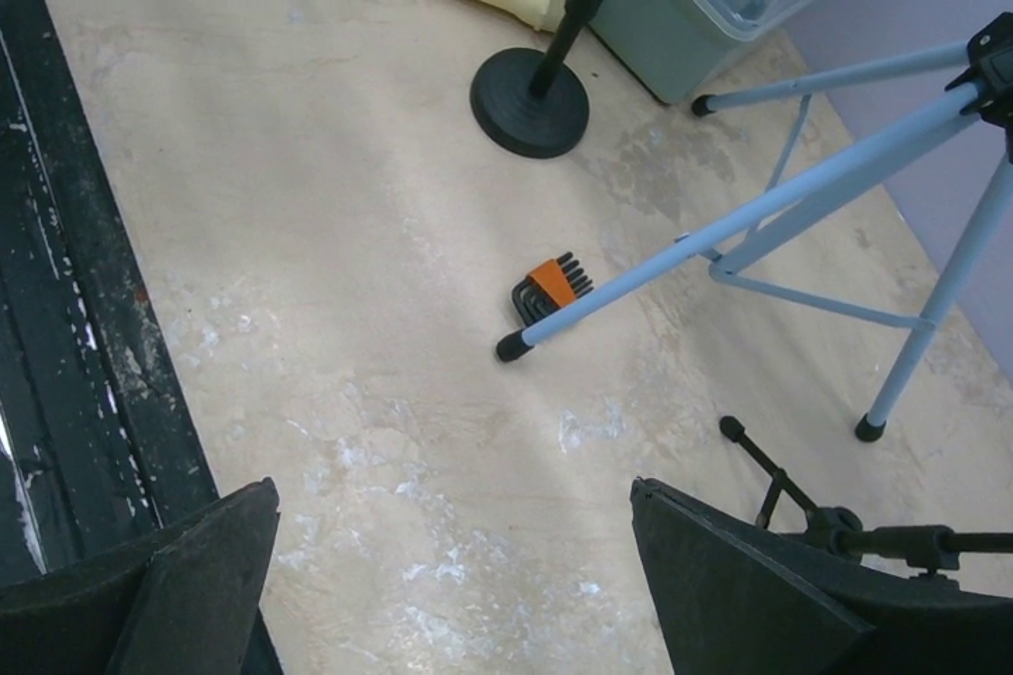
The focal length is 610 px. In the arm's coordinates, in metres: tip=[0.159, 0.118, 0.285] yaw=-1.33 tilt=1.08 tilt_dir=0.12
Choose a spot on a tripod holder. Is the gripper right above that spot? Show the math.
Tripod holder: at (923, 544)
Spot straight below the gripper: (360, 535)
Error right in the picture ≈ 0.289 m
Error up in the picture ≈ -0.010 m
Picture right, in the arm's axes = (cos(yaw), sin(yaw)) = (cos(-1.33), sin(-1.33)) = (0.238, -0.971)
Picture up, in the arm's axes = (-sin(yaw), cos(yaw)) = (0.971, 0.238)
Move = error right × picture right + error up × picture up = 0.289 × (0.238, -0.971) + (-0.010) × (0.971, 0.238) = (0.059, -0.283) m
New position = tip + move = (0.159, 0.118) + (0.059, -0.283) = (0.218, -0.165) m
Distance to move = √(0.059² + (-0.283)²) = 0.289 m
Lined up (within 0.02 m)? 0.289 ≥ 0.02, so no
